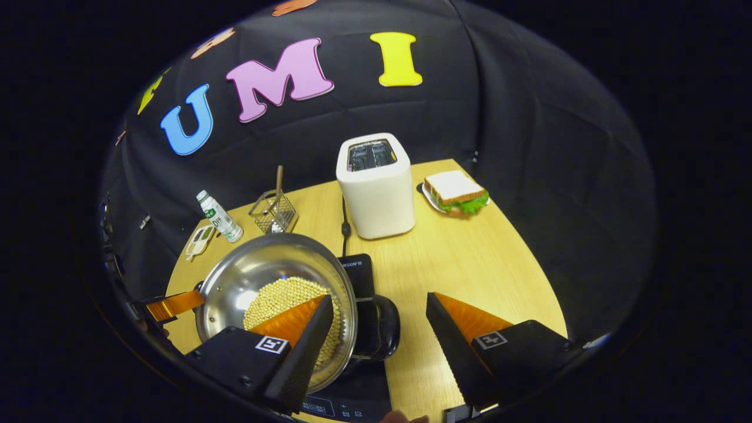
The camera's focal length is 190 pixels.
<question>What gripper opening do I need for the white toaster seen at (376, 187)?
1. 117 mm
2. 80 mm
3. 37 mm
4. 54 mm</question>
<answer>1. 117 mm</answer>
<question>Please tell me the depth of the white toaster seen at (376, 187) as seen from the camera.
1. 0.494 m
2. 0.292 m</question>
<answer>2. 0.292 m</answer>
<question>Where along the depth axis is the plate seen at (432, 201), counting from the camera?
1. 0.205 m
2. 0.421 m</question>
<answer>2. 0.421 m</answer>
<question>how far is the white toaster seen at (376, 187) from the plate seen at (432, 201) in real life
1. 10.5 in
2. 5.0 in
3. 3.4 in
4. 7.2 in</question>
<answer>4. 7.2 in</answer>
